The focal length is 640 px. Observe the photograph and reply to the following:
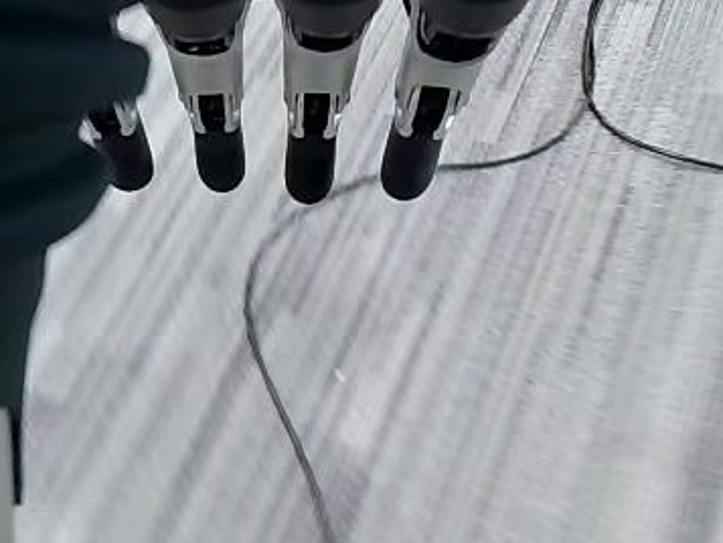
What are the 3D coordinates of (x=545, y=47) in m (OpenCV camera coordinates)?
(0.198, -0.245, 0.787)

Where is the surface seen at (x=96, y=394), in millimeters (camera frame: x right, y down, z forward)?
(-257, 118, 583)

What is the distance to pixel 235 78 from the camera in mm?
161

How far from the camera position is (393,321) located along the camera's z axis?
24.15 inches

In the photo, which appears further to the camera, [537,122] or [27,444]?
[537,122]

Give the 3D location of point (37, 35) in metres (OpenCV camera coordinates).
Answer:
(-0.026, -0.019, 0.051)

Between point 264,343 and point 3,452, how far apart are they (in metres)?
0.54

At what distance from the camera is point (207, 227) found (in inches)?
25.85

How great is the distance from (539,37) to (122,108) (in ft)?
2.35

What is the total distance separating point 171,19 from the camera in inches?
5.17

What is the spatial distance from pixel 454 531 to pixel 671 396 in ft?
0.73

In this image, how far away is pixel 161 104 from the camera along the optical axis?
0.72 meters

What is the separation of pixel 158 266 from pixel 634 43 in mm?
572

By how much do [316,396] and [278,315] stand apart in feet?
0.29

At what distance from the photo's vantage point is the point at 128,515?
1.760 ft

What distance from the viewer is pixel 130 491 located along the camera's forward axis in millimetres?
545

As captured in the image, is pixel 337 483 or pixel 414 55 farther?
pixel 337 483

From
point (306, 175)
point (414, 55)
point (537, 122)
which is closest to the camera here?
point (414, 55)

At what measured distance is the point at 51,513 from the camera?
21.16 inches

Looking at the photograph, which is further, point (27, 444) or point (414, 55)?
point (27, 444)

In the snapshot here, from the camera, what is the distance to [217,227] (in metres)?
0.66

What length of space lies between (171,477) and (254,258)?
0.23 meters

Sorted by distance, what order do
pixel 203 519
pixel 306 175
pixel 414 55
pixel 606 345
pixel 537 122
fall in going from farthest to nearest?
1. pixel 537 122
2. pixel 606 345
3. pixel 203 519
4. pixel 306 175
5. pixel 414 55
